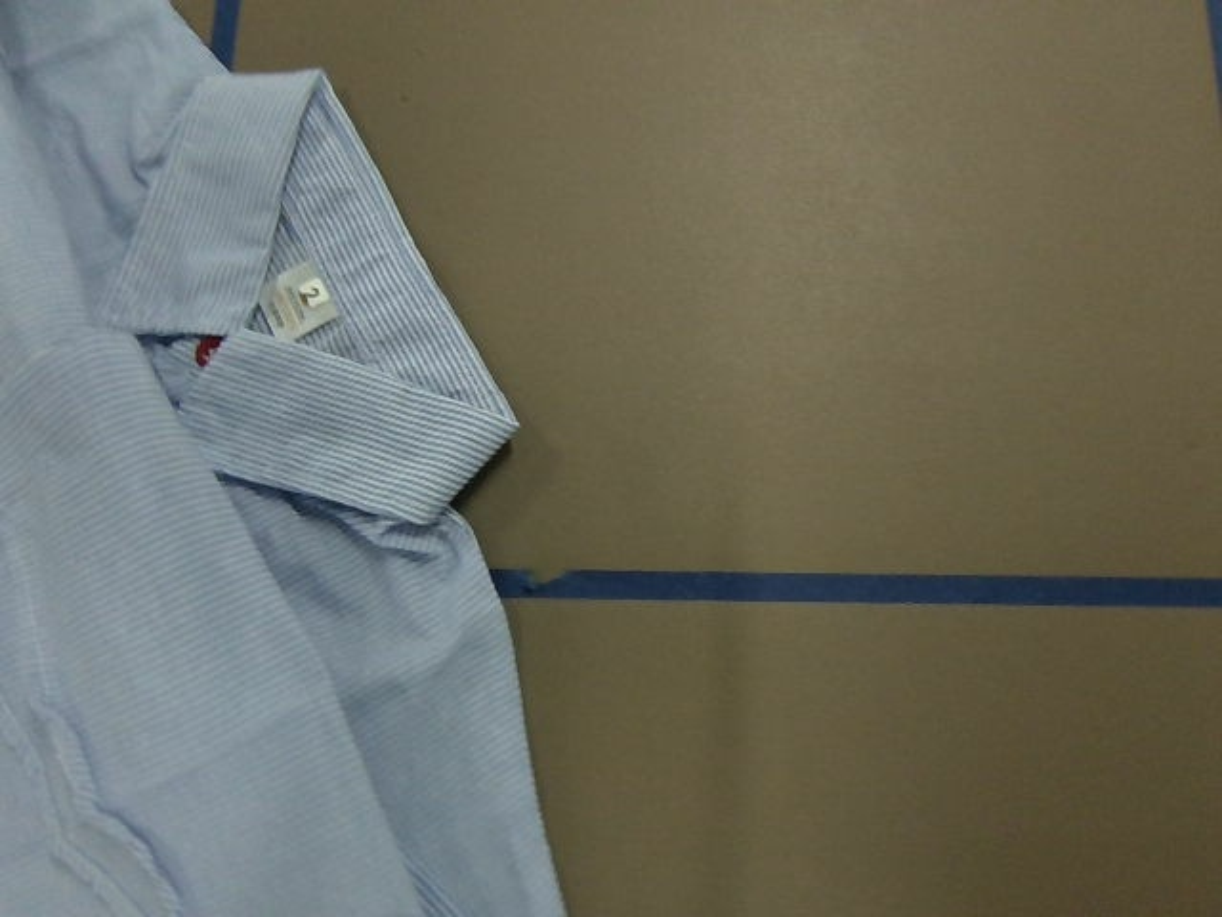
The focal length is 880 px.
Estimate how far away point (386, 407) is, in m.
0.300
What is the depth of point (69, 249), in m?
0.314
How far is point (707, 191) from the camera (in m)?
0.330
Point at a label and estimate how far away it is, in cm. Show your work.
Location: (294, 300)
Edges: (265, 318), (325, 288)
Span in the image = sqrt((325 - 265)**2 + (318 - 288)**2) = 67 px
Real span ~ 2.4 cm
Distance = focal length * real span / span in the image = 880 * 2.4 / 67 = 31.5 cm
